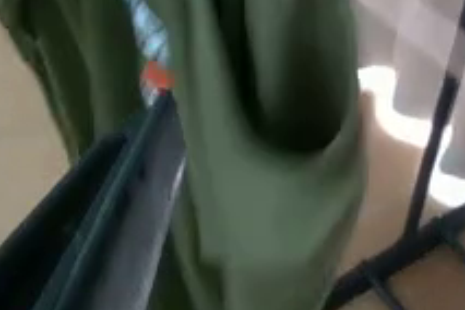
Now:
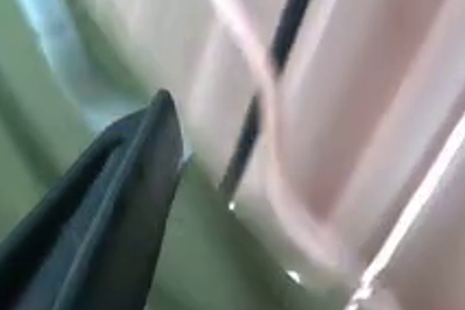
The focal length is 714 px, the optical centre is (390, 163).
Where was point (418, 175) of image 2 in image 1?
out of view
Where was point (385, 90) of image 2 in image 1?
out of view
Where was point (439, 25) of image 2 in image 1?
out of view
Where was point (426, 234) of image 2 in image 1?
out of view
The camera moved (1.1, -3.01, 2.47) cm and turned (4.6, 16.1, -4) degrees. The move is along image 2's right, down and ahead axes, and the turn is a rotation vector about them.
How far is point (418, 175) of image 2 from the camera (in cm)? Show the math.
Match in image 1: out of view, so can't triangulate
Depth by eye ~ 85.9 cm
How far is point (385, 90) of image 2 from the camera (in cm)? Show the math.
Match in image 1: out of view, so can't triangulate
Depth by eye ~ 82.2 cm
